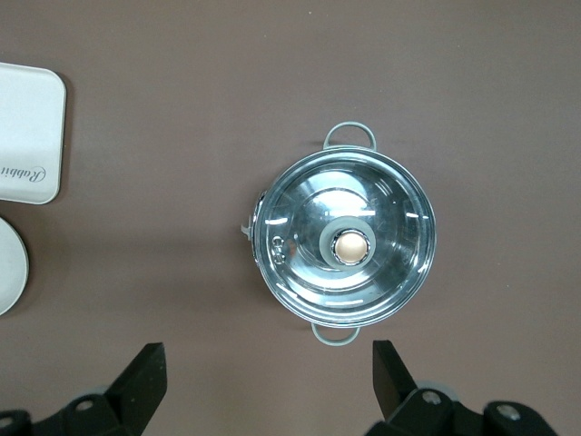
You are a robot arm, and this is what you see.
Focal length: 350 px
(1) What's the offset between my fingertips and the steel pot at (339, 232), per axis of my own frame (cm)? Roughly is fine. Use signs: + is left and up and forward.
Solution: [-7, 1, 27]
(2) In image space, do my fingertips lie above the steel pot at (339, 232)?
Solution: no
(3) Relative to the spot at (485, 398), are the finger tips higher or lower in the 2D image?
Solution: higher
